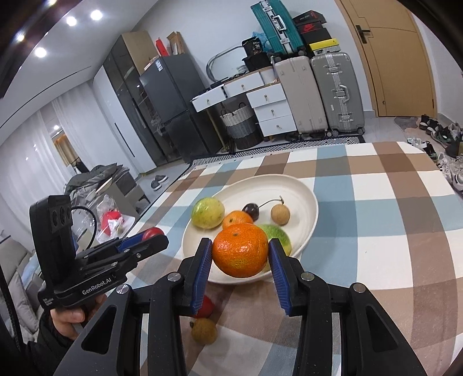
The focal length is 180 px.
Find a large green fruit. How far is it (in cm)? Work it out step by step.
Pixel: (208, 213)
Edges: (205, 228), (211, 197)
Span in pixels = sqrt((211 - 205)^2 + (228 - 197)^2) = 32 px
Real span: about 4.9 cm
Depth = focal length * real span / span in pixels = 180 * 4.9 / 32 = 27.6 cm
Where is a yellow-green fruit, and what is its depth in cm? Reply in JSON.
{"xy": [203, 328], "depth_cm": 13.2}
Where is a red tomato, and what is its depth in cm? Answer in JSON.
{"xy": [153, 231], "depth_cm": 19.0}
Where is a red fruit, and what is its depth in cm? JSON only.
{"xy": [206, 310], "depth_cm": 15.6}
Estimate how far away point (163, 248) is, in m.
0.184
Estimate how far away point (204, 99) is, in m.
1.614
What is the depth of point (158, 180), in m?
2.286
